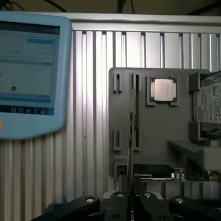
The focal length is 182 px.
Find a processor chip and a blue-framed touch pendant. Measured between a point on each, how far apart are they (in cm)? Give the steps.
Processor chip: at (163, 90), depth ≈ 34.8 cm
Blue-framed touch pendant: at (9, 73), depth ≈ 32.2 cm
Difference in the image plane ≈ 28.2 cm
Depth difference = 34.8 − 32.2 = 2.6 cm
Distance = √(difference in the image plane² + depth difference²) = √(28.2² + 2.6²) = 28.3 cm
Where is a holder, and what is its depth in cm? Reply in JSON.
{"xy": [152, 147], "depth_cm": 36.0}
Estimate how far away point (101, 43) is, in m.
0.36
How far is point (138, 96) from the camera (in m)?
0.36
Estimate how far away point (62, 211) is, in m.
0.09
